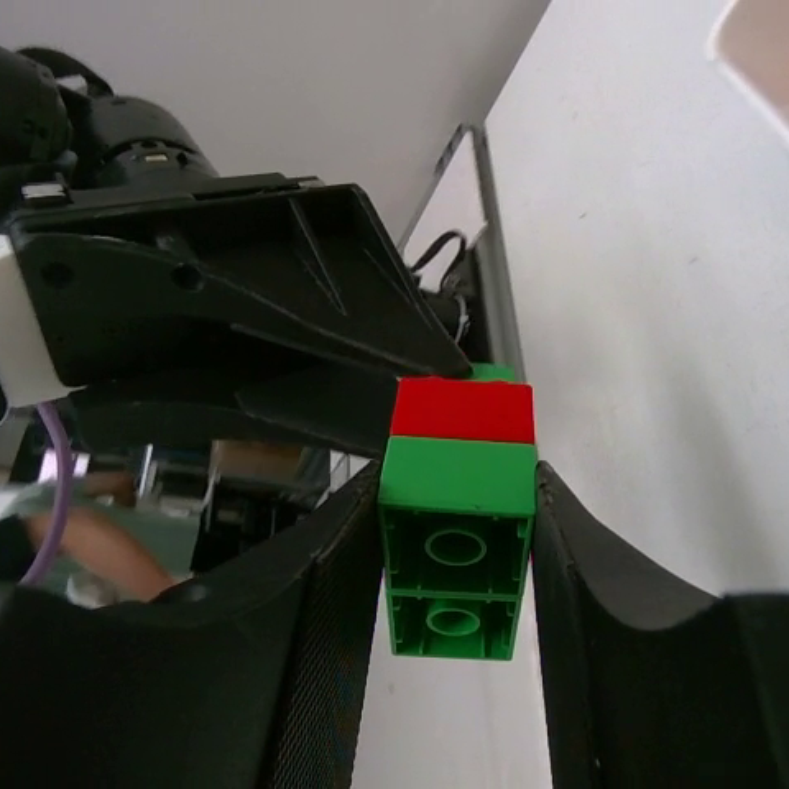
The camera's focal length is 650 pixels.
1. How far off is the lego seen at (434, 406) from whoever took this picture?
14.6 cm from the camera.
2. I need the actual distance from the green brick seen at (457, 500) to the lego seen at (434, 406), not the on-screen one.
It's about 2.7 cm.
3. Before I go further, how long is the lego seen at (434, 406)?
It's 3.1 cm long.
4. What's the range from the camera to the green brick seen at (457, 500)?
It's roughly 12.7 cm from the lens.
